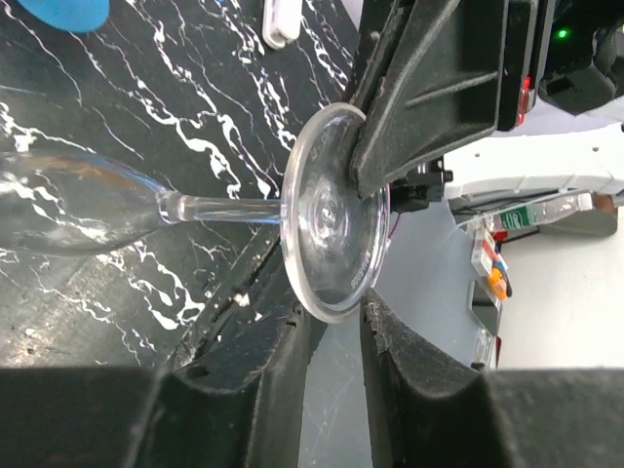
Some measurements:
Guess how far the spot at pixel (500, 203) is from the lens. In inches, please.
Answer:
Roughly 31 in from the viewpoint.
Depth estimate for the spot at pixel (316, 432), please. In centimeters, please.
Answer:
The spot at pixel (316, 432) sits about 48 cm away.
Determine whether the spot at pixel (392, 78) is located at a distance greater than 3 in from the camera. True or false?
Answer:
true
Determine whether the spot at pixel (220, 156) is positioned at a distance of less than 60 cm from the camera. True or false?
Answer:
true
